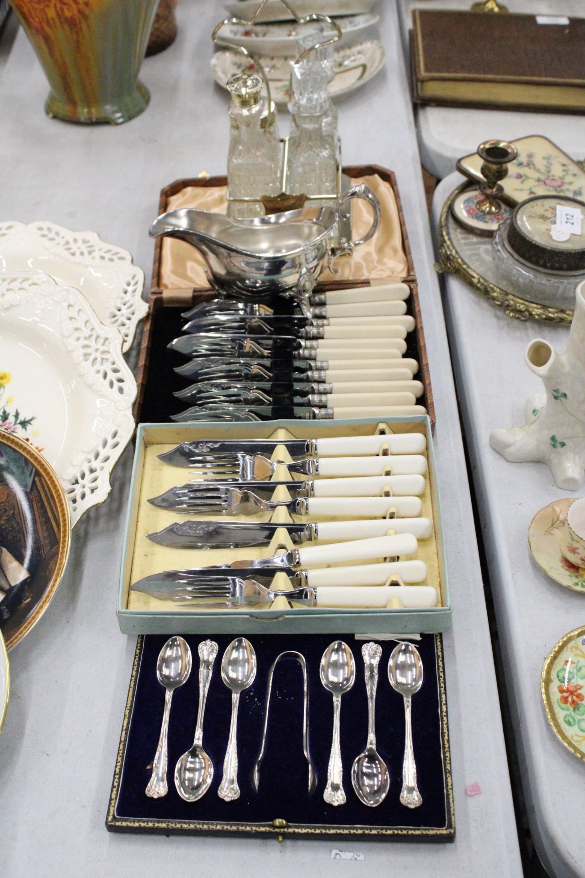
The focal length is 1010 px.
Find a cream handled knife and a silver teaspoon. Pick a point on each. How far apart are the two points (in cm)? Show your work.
Cream handled knife: pixel (267, 576), depth ≈ 68.6 cm
Silver teaspoon: pixel (171, 681), depth ≈ 66.2 cm
Offset across the image ≈ 9.1 cm
Depth offset = 68.6 − 66.2 = 2.4 cm
Total distance = √(offset across the image² + depth offset²) = √(9.1² + 2.4²) = 9.4 cm
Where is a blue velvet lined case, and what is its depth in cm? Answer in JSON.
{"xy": [285, 747], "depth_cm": 63.6}
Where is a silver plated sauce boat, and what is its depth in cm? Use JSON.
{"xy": [268, 246], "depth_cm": 85.3}
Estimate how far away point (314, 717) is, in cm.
64.9
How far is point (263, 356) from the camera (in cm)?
82.1
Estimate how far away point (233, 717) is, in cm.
64.8
